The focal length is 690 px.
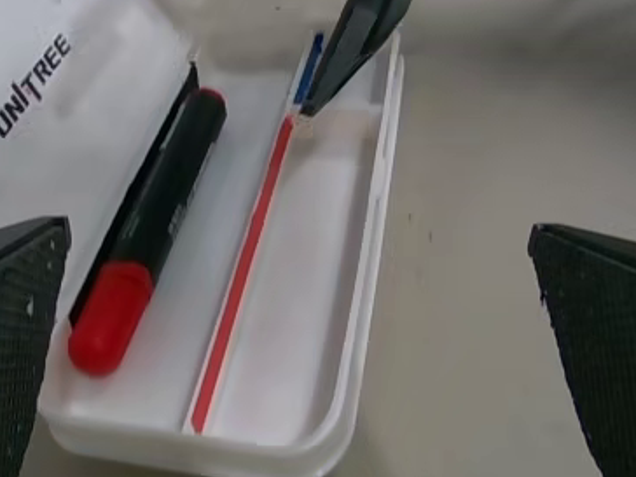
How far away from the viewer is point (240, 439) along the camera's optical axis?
7.31 inches

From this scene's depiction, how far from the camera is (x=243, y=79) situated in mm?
299

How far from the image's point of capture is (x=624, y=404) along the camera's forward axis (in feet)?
0.272

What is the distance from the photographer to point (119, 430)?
18.0cm

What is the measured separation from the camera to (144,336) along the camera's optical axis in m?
0.213

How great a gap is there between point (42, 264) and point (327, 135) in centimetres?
18.1

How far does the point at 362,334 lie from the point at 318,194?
6.1 centimetres

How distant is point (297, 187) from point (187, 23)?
4.03 inches

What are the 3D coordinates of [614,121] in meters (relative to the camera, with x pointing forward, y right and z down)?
(0.260, 0.108, -0.043)

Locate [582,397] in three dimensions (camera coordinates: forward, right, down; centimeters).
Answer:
(9.3, 3.4, 2.0)

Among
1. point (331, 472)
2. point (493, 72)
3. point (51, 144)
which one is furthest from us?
point (493, 72)

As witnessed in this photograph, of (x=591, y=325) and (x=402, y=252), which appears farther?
(x=402, y=252)

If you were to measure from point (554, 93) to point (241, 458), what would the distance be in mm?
185

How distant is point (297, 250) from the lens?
22.8cm

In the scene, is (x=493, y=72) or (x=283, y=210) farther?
(x=493, y=72)

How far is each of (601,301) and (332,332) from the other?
0.124 m

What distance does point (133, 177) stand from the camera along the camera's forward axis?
0.242m

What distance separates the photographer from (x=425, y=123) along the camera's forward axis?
0.269m

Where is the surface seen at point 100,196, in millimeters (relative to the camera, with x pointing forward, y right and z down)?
(229, -74, -14)

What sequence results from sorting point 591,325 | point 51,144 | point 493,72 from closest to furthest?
point 591,325 < point 51,144 < point 493,72

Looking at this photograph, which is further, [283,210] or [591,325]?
[283,210]

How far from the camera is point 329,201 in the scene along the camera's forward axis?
24.0 cm

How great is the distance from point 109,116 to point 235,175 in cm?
5.1
